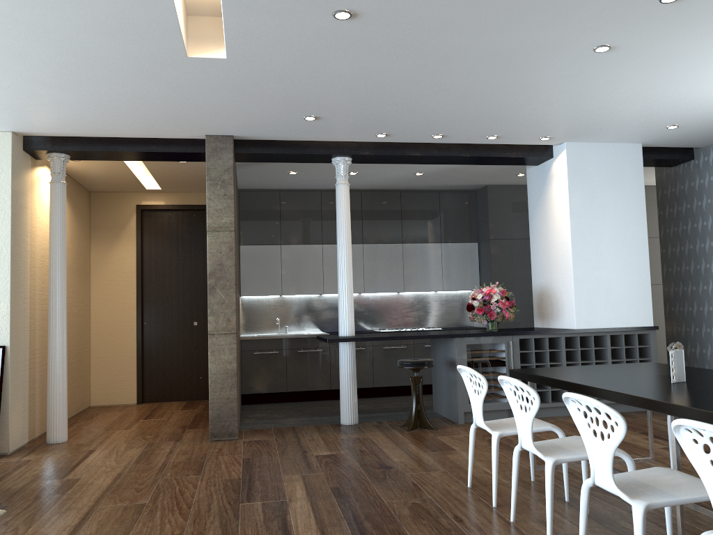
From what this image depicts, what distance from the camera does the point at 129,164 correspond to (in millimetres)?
7402

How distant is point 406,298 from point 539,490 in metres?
5.59

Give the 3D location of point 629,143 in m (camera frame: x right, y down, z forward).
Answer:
(3.08, -1.39, 6.96)

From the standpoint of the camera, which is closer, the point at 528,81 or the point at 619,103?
the point at 528,81

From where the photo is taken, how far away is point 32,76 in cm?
455

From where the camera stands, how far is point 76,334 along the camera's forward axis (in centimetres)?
788

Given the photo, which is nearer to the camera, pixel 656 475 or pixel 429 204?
pixel 656 475

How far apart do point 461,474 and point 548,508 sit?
57.5 inches

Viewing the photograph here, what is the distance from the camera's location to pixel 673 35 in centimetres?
418

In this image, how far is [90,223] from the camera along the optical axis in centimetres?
867

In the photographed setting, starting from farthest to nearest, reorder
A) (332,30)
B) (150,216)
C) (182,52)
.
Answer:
(150,216) > (182,52) > (332,30)

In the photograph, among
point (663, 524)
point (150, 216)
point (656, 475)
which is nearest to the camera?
point (656, 475)

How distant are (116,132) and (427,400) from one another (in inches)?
195

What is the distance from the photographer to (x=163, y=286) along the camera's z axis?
886 cm

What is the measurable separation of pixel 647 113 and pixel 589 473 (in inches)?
136

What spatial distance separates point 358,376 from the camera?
850 cm

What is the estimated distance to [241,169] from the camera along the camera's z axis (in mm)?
7653

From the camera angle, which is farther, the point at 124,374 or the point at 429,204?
the point at 429,204

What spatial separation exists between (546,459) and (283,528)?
1500 millimetres

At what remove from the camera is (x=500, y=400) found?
652cm

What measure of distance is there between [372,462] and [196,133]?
3540 mm

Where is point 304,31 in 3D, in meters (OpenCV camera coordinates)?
(-0.33, -1.51, 3.95)

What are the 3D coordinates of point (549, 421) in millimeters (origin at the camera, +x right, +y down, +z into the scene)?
(2015, 1601, 6439)
